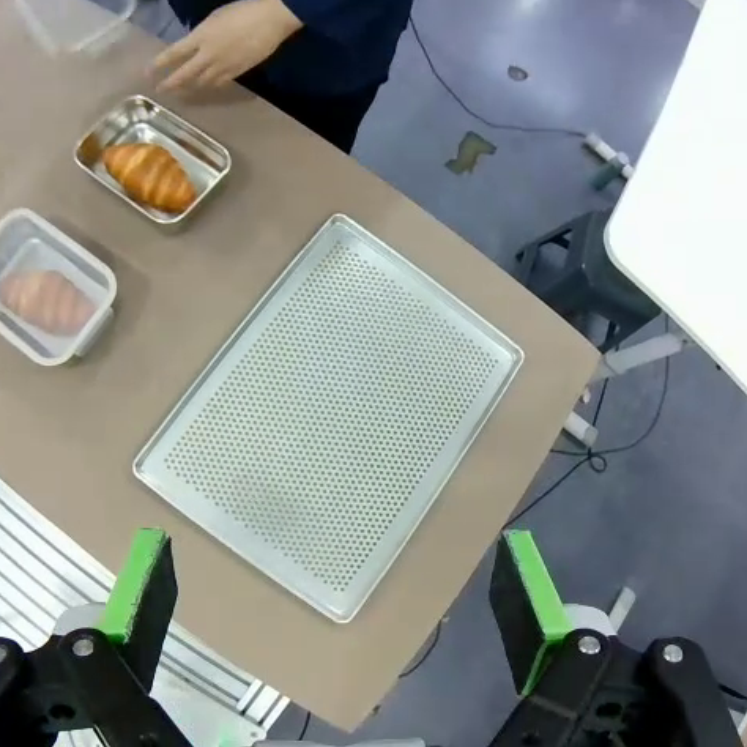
To get the croissant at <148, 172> centred in the shot as soon as possible, should the camera turn left or right?
Left
Suppose a gap were cut just big enough for the perforated tray at <309, 449> to drop through. Could the croissant be dropped through it?
Yes
Which way should the camera pan to push the croissant out of the frame as quickly as possible: right or left?
Right
Scanning sideways across the image, starting from which edge, left or right, would the metal container at <137, 118> turn up later?
Right
Which of the croissant or the perforated tray at <309, 449> would throw a shadow covering less area if both stood equally far from a single light?
The croissant
